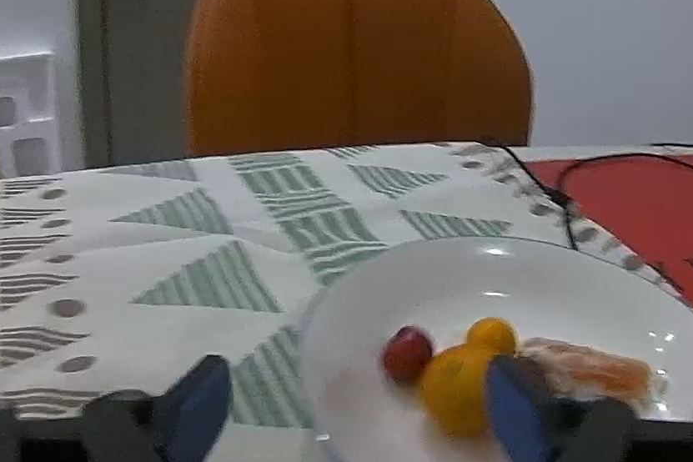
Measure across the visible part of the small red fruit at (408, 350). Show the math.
Physical span ≈ 2.6 cm
Edge pixels: (390, 378), (422, 331)
Apparent span = √((422 − 390)² + (378 − 331)²) = 57 px
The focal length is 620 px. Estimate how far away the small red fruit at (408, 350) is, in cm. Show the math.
Depth = focal length × physical span ÷ apparent span = 620 × 2.6 ÷ 57 = 28.3 cm
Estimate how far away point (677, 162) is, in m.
0.605
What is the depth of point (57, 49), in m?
1.418
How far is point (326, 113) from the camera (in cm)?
75.8
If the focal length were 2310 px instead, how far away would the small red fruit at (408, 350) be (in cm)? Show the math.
Depth = focal length × physical span ÷ apparent span = 2310 × 2.6 ÷ 57 = 105.4 cm
